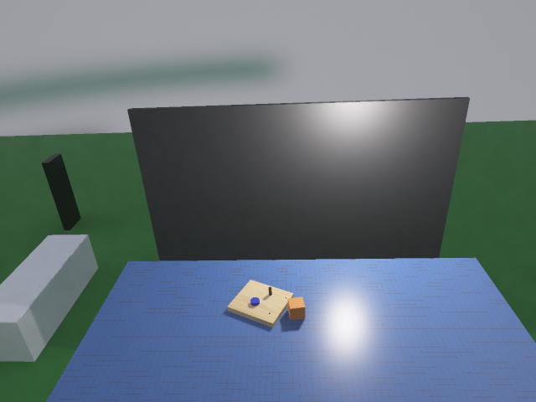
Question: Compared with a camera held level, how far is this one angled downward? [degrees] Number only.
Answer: 28

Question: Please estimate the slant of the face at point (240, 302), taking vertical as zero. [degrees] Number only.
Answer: 90

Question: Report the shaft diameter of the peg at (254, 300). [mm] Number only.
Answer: 26

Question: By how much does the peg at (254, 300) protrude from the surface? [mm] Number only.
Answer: 11

